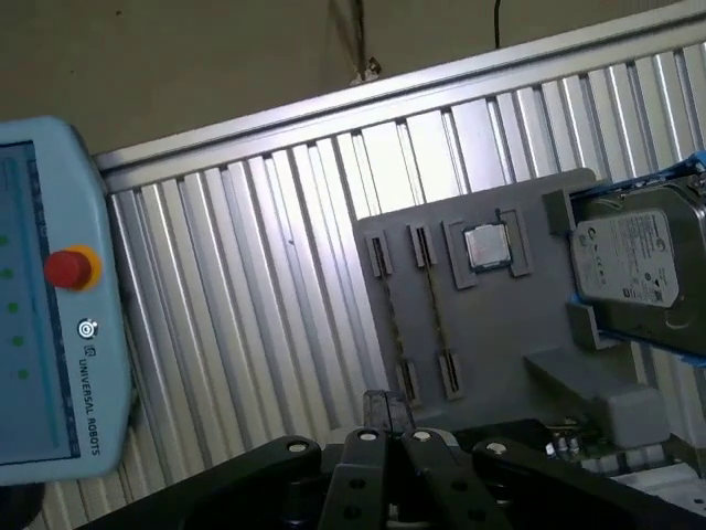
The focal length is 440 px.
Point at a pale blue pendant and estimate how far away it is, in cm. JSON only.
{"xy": [44, 387], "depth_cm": 35.6}
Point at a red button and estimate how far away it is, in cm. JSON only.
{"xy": [72, 269], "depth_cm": 32.5}
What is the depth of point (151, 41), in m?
1.178
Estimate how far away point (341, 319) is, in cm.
37.9
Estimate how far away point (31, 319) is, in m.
0.354
